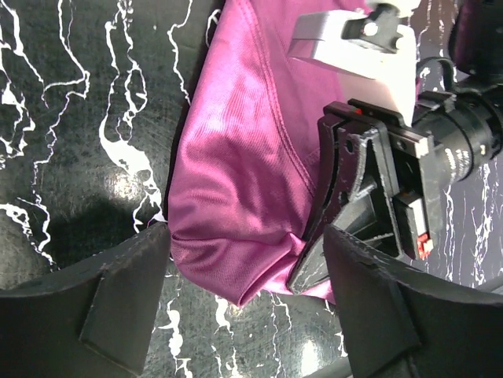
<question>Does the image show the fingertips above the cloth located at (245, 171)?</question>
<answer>No.</answer>
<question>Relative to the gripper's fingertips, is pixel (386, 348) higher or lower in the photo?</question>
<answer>Lower.</answer>
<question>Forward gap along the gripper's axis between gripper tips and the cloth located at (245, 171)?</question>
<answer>Around 6 cm.</answer>
